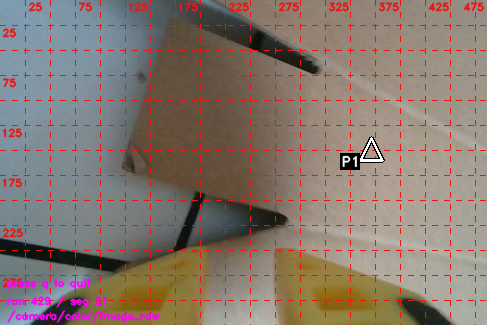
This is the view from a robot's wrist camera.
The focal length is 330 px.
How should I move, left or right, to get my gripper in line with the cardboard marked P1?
right
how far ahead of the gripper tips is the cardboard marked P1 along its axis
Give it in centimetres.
6.7
